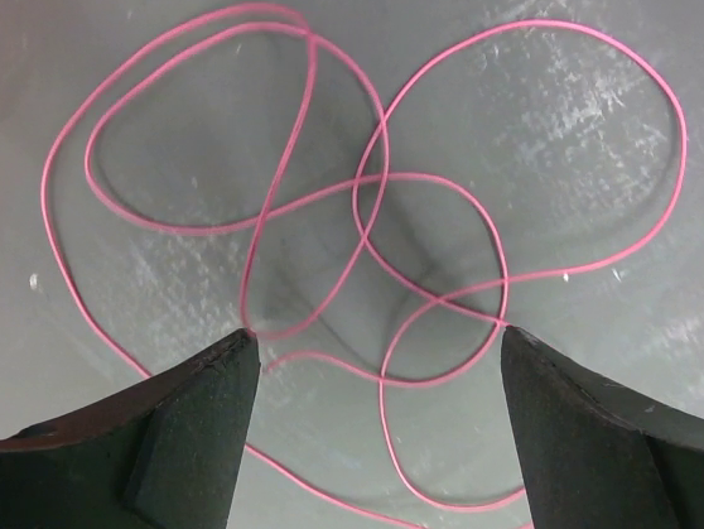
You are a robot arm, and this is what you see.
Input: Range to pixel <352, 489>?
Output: ~0.188 m
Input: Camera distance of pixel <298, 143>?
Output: ~0.143 m
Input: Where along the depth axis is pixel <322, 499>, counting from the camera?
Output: ~0.190 m
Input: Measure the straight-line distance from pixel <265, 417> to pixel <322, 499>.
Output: ~0.044 m
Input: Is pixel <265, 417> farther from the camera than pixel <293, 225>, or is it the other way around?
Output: Pixel <265, 417>
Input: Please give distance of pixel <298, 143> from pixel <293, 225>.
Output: ~0.024 m
